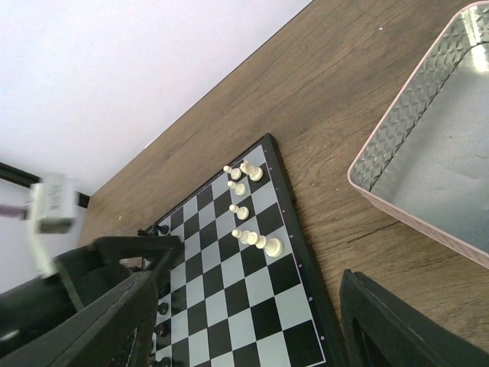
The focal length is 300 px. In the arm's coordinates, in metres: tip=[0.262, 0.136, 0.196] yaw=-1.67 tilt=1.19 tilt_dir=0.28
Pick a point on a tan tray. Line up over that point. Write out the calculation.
Tan tray: at (420, 167)
Spot straight below the gripper: (425, 343)
Error right in the picture ≈ 0.038 m
Error up in the picture ≈ 0.131 m
Picture right, in the arm's axes = (cos(yaw), sin(yaw)) = (cos(-1.67), sin(-1.67)) = (-0.099, -0.995)
Picture up, in the arm's axes = (-sin(yaw), cos(yaw)) = (0.995, -0.099)
Move = error right × picture right + error up × picture up = 0.038 × (-0.099, -0.995) + 0.131 × (0.995, -0.099) = (0.127, -0.051) m
New position = tip + move = (0.262, 0.136) + (0.127, -0.051) = (0.389, 0.085) m
Distance to move = √(0.127² + (-0.051)²) = 0.137 m
Lined up before moving (within 0.02 m)? 0.137 ≥ 0.02, so no
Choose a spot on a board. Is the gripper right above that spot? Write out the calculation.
Board: at (250, 309)
Spot straight below the gripper: (425, 343)
Error right in the picture ≈ -0.146 m
Error up in the picture ≈ 0.040 m
Picture right, in the arm's axes = (cos(yaw), sin(yaw)) = (cos(-1.67), sin(-1.67)) = (-0.099, -0.995)
Picture up, in the arm's axes = (-sin(yaw), cos(yaw)) = (0.995, -0.099)
Move = error right × picture right + error up × picture up = -0.146 × (-0.099, -0.995) + 0.040 × (0.995, -0.099) = (0.054, 0.141) m
New position = tip + move = (0.262, 0.136) + (0.054, 0.141) = (0.316, 0.277) m
Distance to move = √(0.054² + 0.141²) = 0.151 m
Lined up (within 0.02 m)? 0.151 ≥ 0.02, so no
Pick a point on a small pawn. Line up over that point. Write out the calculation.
Small pawn: at (240, 189)
Spot straight below the gripper: (425, 343)
Error right in the picture ≈ -0.153 m
Error up in the picture ≈ 0.183 m
Picture right, in the arm's axes = (cos(yaw), sin(yaw)) = (cos(-1.67), sin(-1.67)) = (-0.099, -0.995)
Picture up, in the arm's axes = (-sin(yaw), cos(yaw)) = (0.995, -0.099)
Move = error right × picture right + error up × picture up = -0.153 × (-0.099, -0.995) + 0.183 × (0.995, -0.099) = (0.197, 0.134) m
New position = tip + move = (0.262, 0.136) + (0.197, 0.134) = (0.459, 0.270) m
Distance to move = √(0.197² + 0.134²) = 0.238 m
Lined up before moving (within 0.02 m)? 0.238 ≥ 0.02, so no
